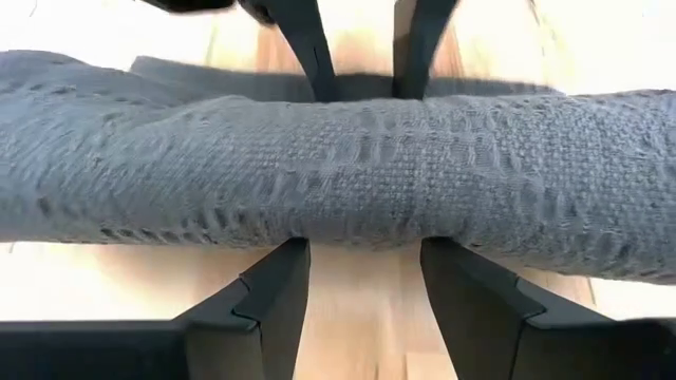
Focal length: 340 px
fingers to the textured weave how far

Approximately 50 mm.

